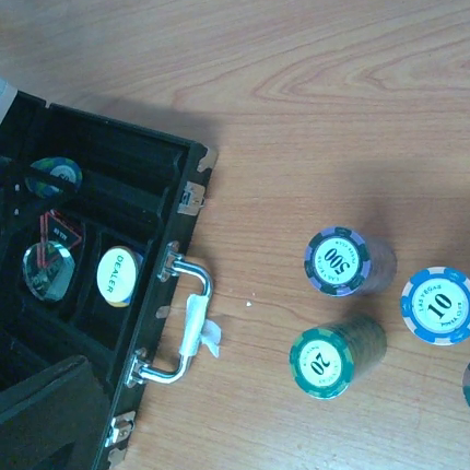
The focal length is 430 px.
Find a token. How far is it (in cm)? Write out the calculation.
Position in the image: (442, 302)
Endpoints: (441, 267), (441, 344)
Apparent size = 344 - 267 = 77 px
Physical size ≈ 3.9 cm
Distance from the camera = focal length * physical size / apparent size = 430 * 3.9 / 77 = 21.8 cm
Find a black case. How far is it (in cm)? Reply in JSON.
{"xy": [138, 200], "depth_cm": 39.8}
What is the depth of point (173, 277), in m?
0.372
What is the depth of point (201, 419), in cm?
35.4
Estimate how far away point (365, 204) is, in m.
0.312
